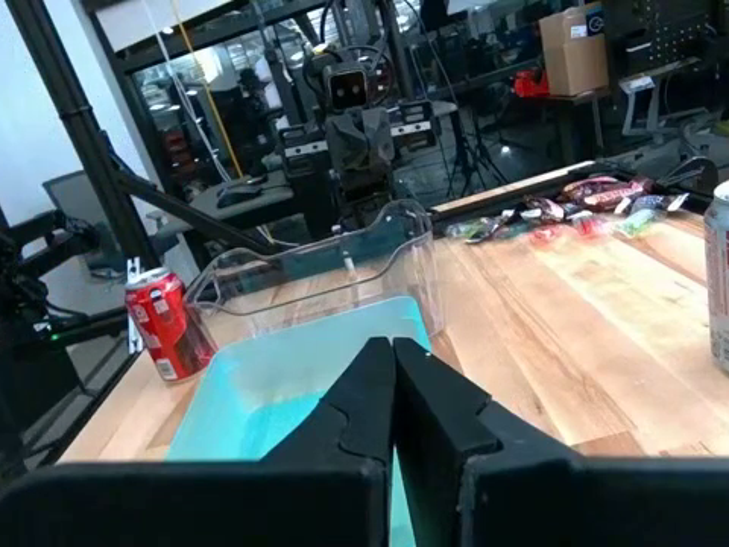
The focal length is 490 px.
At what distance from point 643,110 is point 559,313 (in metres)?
2.701

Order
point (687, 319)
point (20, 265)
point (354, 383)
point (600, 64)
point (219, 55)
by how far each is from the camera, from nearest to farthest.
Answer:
1. point (354, 383)
2. point (687, 319)
3. point (20, 265)
4. point (600, 64)
5. point (219, 55)

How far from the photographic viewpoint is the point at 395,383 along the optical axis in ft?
0.277

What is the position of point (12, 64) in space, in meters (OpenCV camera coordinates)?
(-2.069, -1.228, 2.811)

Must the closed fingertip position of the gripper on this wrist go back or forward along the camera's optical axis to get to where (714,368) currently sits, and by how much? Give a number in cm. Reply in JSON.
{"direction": "forward", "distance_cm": 23.6}

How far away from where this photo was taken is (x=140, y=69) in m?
3.567

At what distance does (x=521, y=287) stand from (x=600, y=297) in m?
0.083

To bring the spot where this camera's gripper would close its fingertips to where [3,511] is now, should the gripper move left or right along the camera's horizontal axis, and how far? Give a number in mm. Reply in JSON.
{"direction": "left", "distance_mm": 34}

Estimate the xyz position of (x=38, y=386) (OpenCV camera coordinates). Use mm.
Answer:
(-1697, 590, 2498)

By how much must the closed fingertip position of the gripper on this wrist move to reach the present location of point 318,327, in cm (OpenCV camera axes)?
(-4.9, 3.0, 33.2)

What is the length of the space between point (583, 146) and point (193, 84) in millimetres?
2684

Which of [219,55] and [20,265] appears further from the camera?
[219,55]

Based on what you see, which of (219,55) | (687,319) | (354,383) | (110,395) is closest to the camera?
(354,383)

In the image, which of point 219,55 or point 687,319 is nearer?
point 687,319

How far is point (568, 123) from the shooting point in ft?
9.095

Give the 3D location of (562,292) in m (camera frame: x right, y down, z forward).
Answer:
(0.199, 0.019, 0.502)

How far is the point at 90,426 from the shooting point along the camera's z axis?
1.711 feet

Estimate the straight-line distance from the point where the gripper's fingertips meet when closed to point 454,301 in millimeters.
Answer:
449

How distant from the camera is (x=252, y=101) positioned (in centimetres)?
353.5

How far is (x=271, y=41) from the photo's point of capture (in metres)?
3.345

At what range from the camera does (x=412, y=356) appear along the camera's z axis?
0.310ft

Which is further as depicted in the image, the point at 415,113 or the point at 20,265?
the point at 20,265

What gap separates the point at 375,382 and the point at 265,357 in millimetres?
381

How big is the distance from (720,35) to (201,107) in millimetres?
3116

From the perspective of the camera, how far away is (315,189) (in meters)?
1.172

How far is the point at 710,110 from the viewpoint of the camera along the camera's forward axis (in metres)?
2.928

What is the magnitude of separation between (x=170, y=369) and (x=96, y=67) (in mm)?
3612
